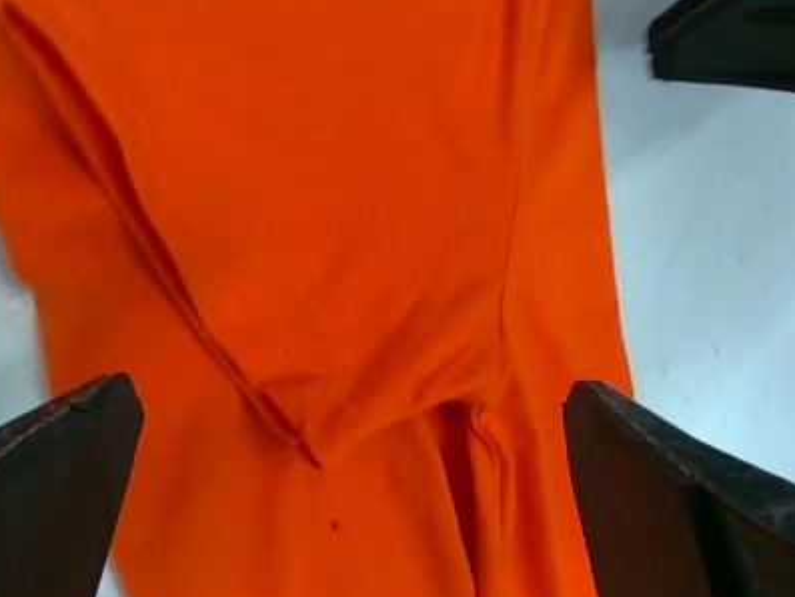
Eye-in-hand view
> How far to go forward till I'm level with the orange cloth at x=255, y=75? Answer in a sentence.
Along the gripper's pointing direction, the orange cloth at x=255, y=75 lies ahead of the fingertips by 11.0 centimetres.
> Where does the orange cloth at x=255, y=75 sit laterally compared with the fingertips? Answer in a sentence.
With respect to the gripper tips, the lateral displacement of the orange cloth at x=255, y=75 is 3.0 centimetres to the left.
